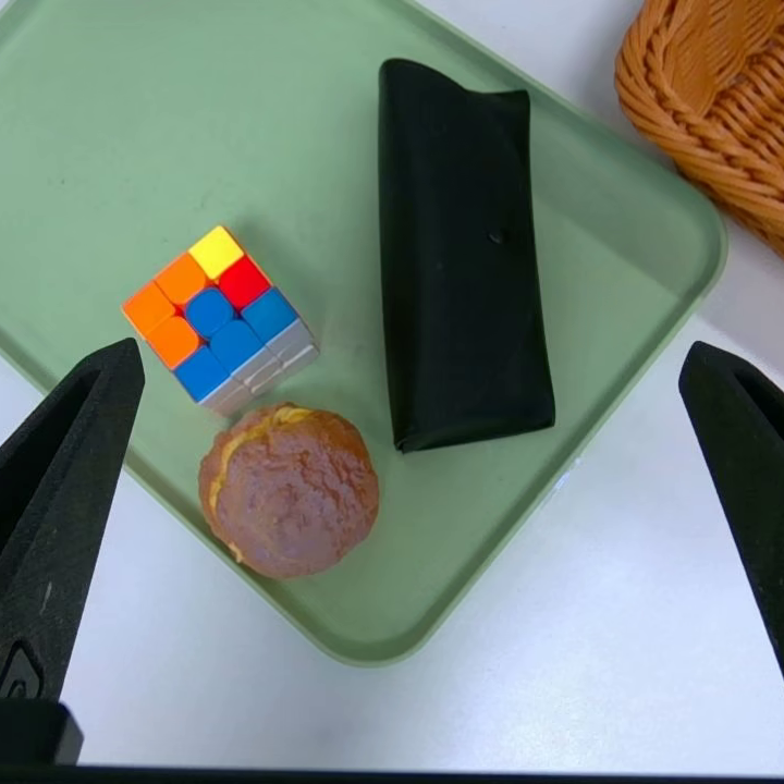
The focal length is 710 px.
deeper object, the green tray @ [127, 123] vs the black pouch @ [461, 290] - the green tray
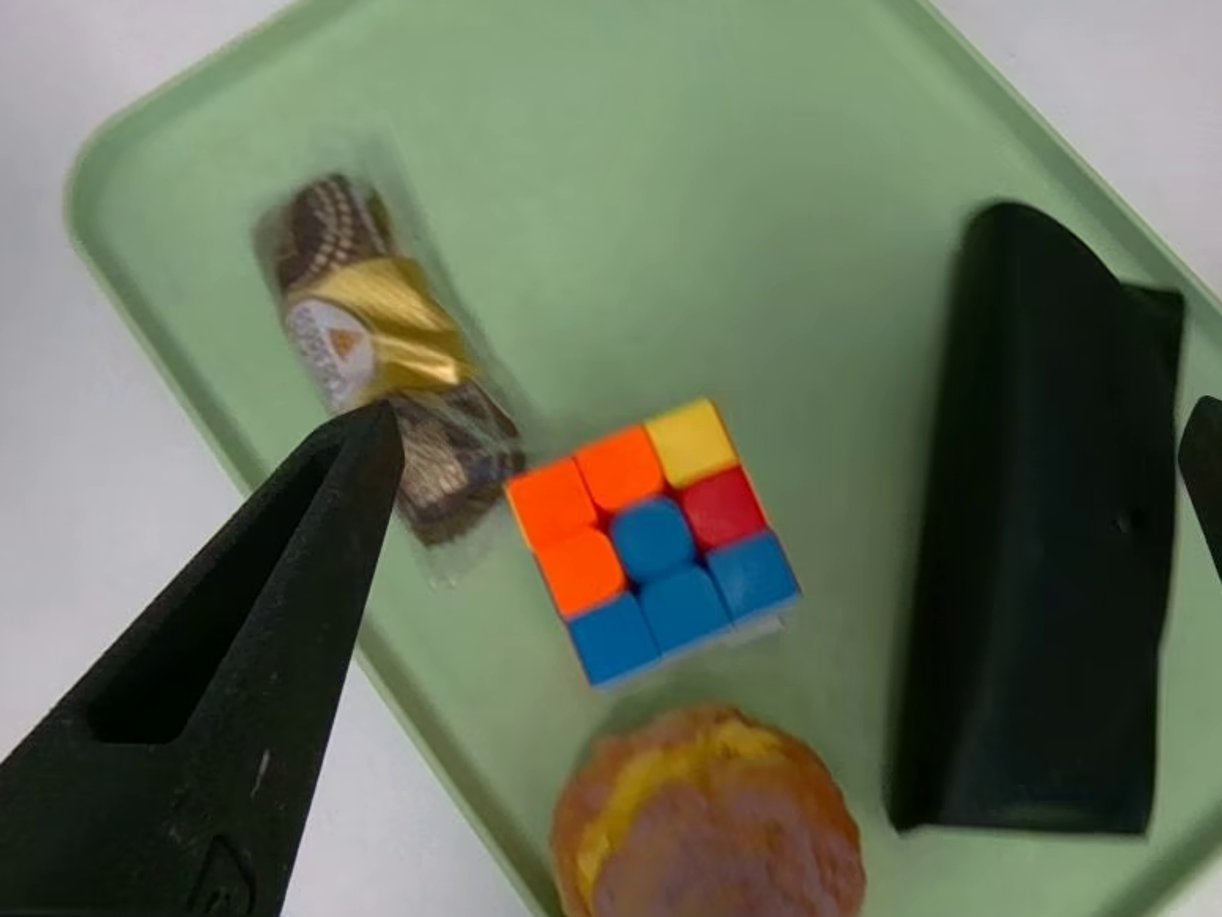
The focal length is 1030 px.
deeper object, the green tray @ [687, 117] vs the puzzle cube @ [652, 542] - the green tray
